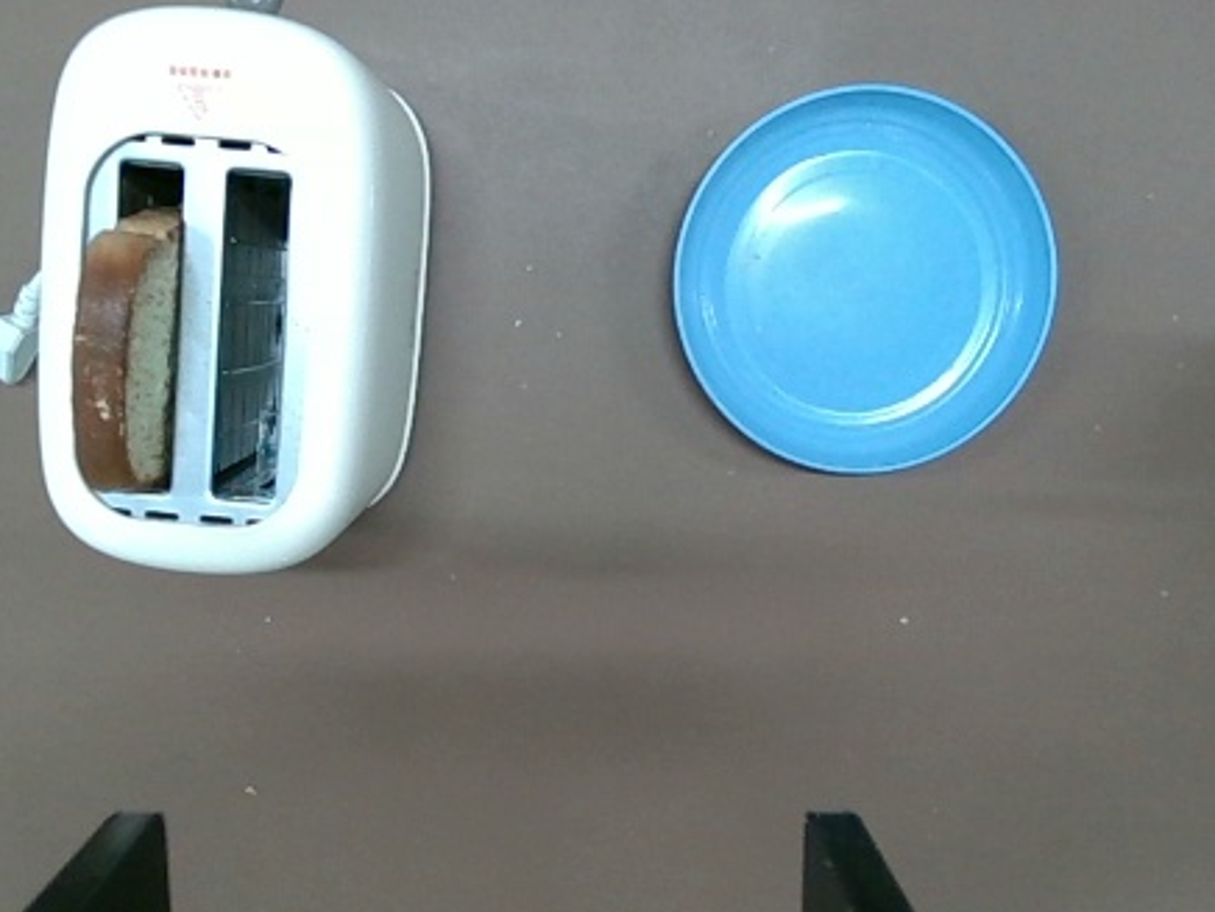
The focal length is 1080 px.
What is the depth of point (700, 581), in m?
0.595
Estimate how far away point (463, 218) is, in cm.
57.0
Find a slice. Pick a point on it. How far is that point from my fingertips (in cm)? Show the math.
Where the fingertips would meet: at (490, 835), depth: about 16.4 cm
Slice: at (124, 330), depth: about 37.5 cm
Ahead = object depth - fingertip depth = 37.5 - 16.4 = 21.1 cm
Right of the fingertips: about -14.1 cm
Down from the fingertips: about -9.6 cm
Distance = sqrt(ahead^2 + right^2 + down^2) = sqrt(21.1^2 + (-14.1)^2 + (-9.6)^2) = 27.1 cm
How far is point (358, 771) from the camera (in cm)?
60.7
